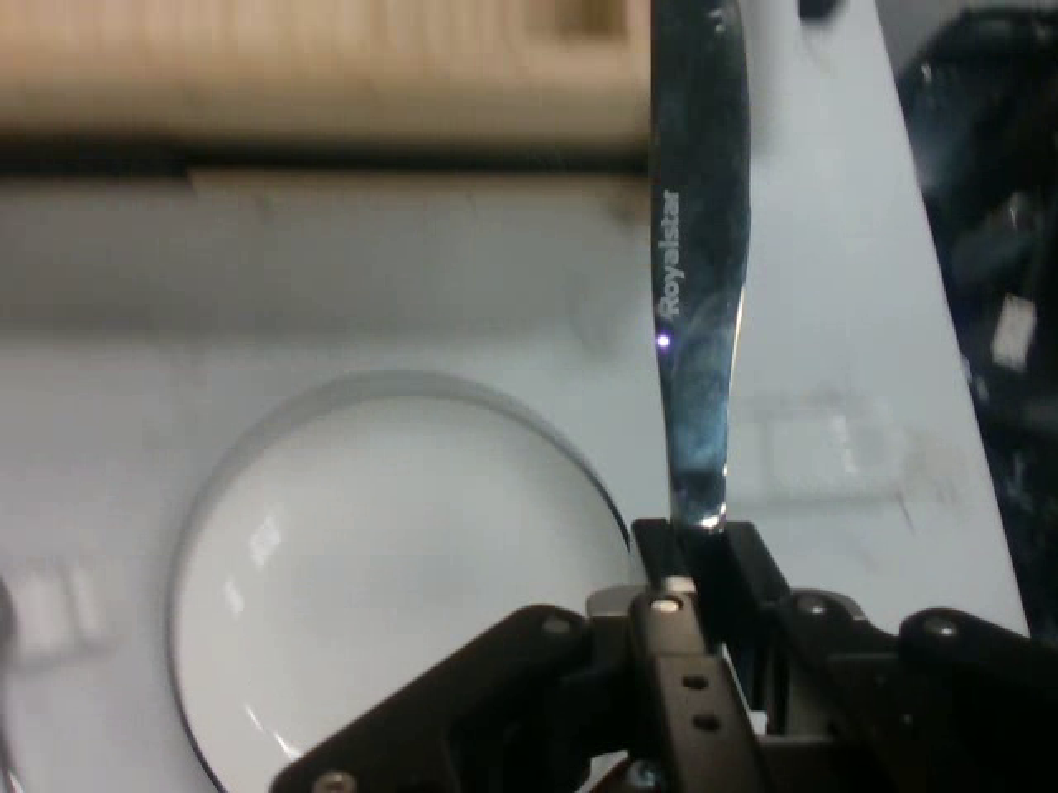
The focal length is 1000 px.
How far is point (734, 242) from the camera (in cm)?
16.1
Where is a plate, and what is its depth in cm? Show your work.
Position in the image: (395, 580)
Endpoints: (168, 658), (560, 437)
Apparent size = √((560 - 168)² + (658 - 437)²) = 450 px
Actual size ≈ 17.4 cm
Distance = focal length · actual size / apparent size = 1000 · 17.4 / 450 = 38.7 cm
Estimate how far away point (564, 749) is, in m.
0.128
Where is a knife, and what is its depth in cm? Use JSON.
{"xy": [695, 314], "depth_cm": 16.5}
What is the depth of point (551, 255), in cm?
42.7
